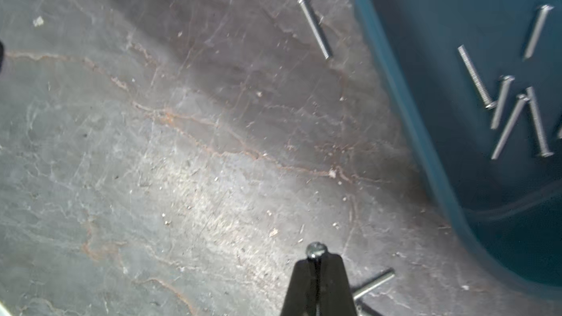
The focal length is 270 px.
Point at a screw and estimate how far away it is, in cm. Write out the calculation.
Position in the image: (489, 102)
Opposite edges: (457, 48), (492, 107)
Size in the image = sqrt((492 - 457)^2 + (107 - 48)^2) = 69 px
True size: about 4.4 cm
Distance = focal length * true size / size in the image = 270 * 4.4 / 69 = 17.2 cm
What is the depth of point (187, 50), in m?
0.193
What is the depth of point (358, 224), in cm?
18.3
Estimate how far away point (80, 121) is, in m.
0.193
